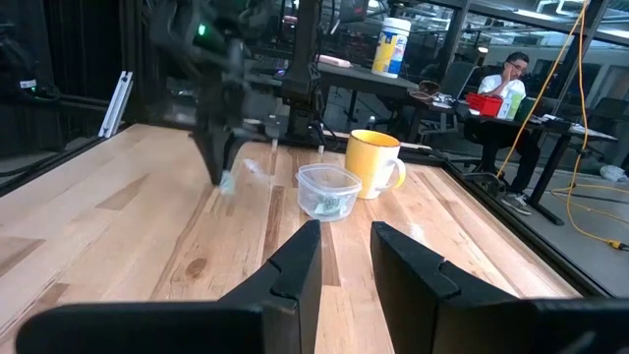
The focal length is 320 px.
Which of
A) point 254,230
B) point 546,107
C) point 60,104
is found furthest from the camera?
point 546,107

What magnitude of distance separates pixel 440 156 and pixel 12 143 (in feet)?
8.188

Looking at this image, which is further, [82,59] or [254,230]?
[82,59]

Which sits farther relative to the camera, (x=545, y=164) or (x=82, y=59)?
(x=545, y=164)

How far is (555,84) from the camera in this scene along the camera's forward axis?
3.510m

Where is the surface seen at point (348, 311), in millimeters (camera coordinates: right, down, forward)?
(29, 128, 307)

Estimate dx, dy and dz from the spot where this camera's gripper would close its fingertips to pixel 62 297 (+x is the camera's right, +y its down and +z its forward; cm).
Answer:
(-22.5, 8.1, 15.6)

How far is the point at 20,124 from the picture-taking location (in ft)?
6.487

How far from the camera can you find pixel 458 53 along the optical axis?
11.999 feet

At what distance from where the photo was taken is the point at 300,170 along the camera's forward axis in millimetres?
472

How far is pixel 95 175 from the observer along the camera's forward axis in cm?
46.2

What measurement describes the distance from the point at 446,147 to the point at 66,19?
3.309 m

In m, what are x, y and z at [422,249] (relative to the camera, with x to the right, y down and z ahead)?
(0.027, 0.018, 0.083)

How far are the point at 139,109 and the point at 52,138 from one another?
6.665 feet

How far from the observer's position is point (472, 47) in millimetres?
3600

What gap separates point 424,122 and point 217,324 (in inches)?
134.98

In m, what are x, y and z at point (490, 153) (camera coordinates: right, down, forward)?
(1.463, -0.206, 2.697)

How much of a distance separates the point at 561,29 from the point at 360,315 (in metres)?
4.458

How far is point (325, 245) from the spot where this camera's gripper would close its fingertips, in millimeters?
303

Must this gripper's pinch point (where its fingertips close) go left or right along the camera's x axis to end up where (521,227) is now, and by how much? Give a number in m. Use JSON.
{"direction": "right", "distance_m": 0.328}

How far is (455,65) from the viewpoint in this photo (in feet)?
10.731

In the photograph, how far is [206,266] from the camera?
1.079 ft

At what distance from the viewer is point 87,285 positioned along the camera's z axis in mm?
280

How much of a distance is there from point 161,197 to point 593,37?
4.695 meters

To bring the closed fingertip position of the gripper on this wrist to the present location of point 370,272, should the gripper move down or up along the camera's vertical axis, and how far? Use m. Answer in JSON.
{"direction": "down", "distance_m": 0.090}

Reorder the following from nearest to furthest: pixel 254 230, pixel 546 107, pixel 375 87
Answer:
pixel 254 230
pixel 375 87
pixel 546 107

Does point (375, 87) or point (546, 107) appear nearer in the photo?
point (375, 87)
